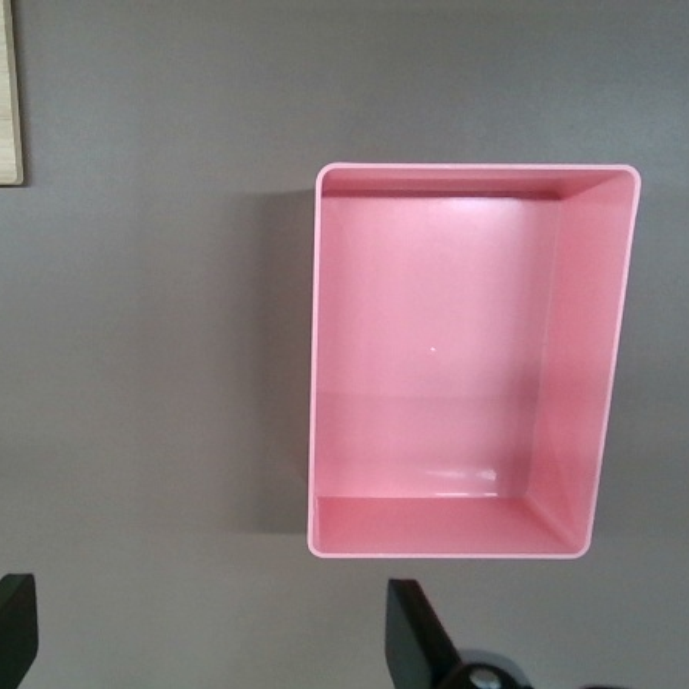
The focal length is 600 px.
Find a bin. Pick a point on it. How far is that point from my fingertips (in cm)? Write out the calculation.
Where the fingertips would meet: pixel (217, 589), depth ≈ 16.4 cm
Bin: pixel (592, 324), depth ≈ 50.0 cm
Ahead = object depth - fingertip depth = 50.0 - 16.4 = 33.6 cm
Right of the fingertips ≈ 29.4 cm
Down from the fingertips ≈ -10.0 cm
Straight-line distance = √(ahead² + right² + down²) = √(33.6² + 29.4² + (-10.0)²) = 45.8 cm
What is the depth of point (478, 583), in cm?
62.4
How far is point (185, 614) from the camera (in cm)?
63.6
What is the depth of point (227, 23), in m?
0.510
